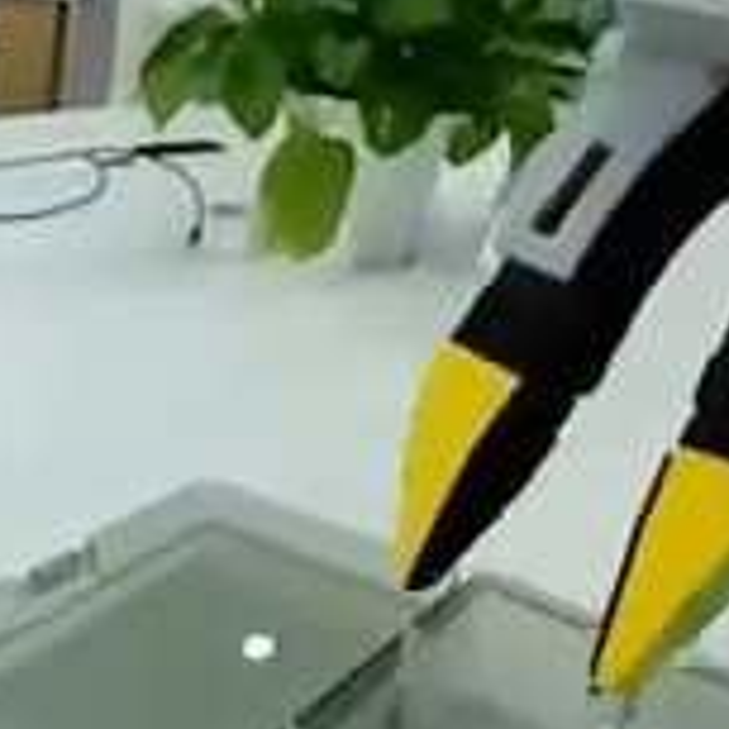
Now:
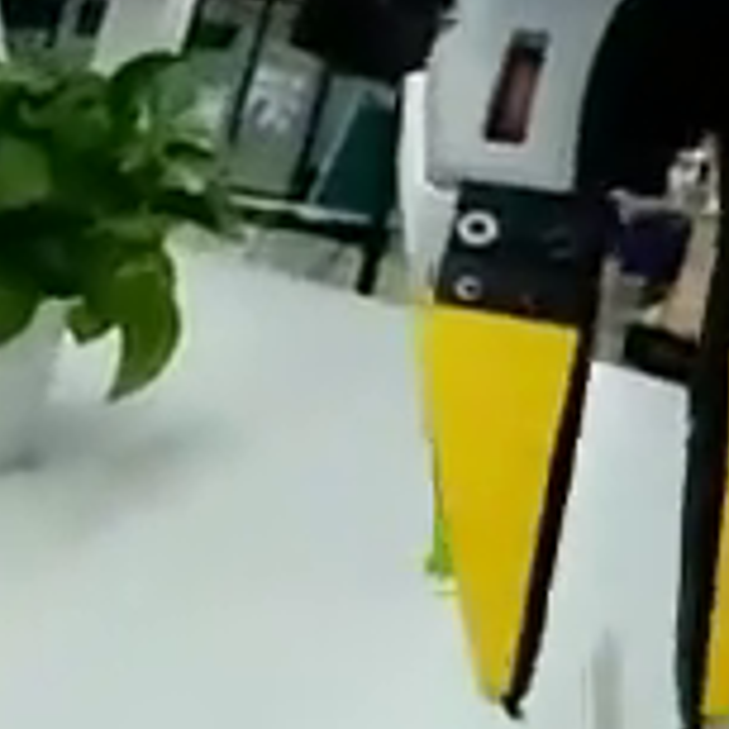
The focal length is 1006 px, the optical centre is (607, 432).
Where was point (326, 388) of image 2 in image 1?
hidden
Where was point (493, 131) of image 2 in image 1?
moved
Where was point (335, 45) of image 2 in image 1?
out of view
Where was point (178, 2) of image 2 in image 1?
out of view
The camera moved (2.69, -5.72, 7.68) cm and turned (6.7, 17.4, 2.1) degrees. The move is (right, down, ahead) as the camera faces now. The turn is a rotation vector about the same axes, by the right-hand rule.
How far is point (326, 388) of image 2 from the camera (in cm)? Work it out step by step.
Match in image 1: hidden, so can't triangulate
Estimated depth ≈ 107.5 cm
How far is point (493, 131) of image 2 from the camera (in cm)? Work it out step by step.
Match in image 1: it moved, so can't triangulate
Estimated depth ≈ 14.4 cm
